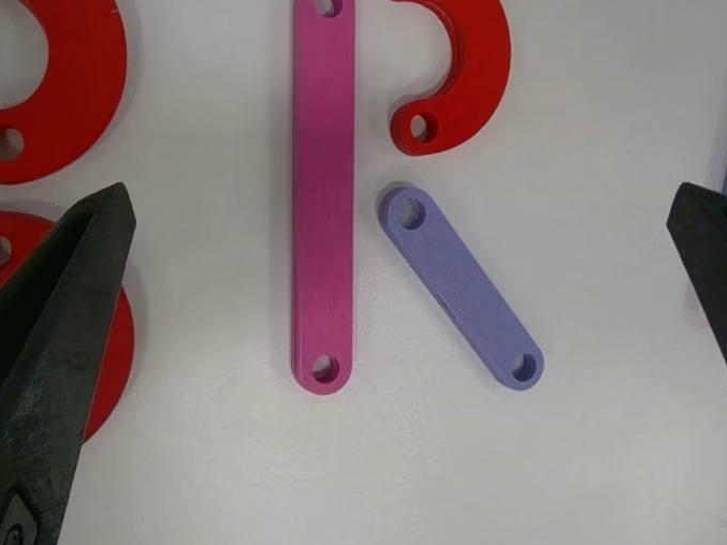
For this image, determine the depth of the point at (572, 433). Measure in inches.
about 10.6 in
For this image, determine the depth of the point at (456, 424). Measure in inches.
about 9.8 in
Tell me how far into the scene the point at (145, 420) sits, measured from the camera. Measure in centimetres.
about 20.8 cm
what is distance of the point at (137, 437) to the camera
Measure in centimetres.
about 20.7 cm
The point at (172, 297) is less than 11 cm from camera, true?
no
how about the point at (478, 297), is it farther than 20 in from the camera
no
